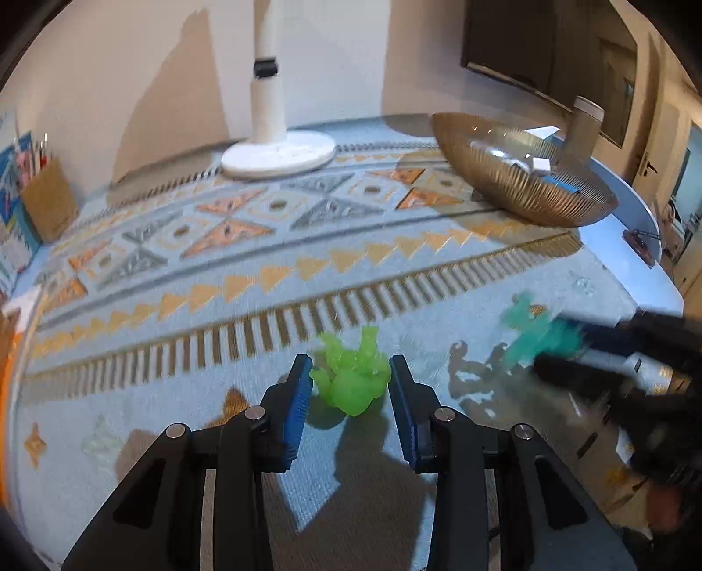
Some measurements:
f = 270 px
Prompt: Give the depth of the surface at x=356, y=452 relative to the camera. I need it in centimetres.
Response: about 11.1 centimetres

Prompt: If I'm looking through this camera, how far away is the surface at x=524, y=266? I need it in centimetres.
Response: about 20.0 centimetres

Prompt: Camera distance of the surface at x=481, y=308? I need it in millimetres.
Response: about 169 millimetres

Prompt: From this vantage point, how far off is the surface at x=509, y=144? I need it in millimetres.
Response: about 319 millimetres

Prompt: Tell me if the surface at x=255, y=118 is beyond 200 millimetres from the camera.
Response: yep

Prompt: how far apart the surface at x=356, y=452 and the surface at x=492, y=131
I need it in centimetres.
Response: about 43.3 centimetres

